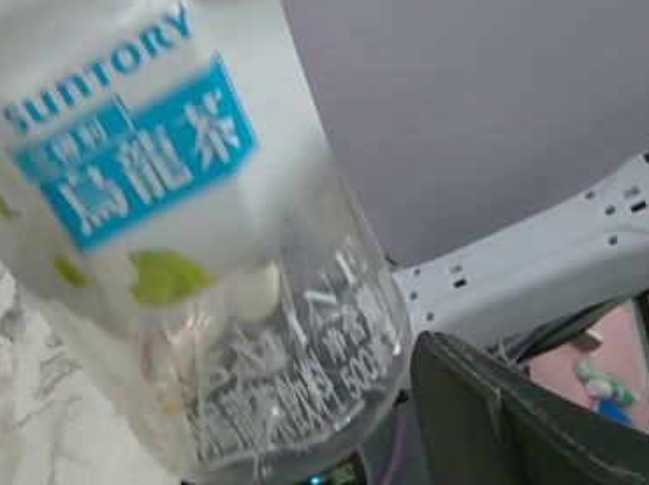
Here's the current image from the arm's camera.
Input: Do you know how wide the blue label seen at (127, 162) is, in m?
Output: 0.018
Input: Check the length of the blue label seen at (127, 162). [m]
Output: 0.030
Input: Report the depth value at the bottle seen at (90, 78). [m]
Output: 0.098
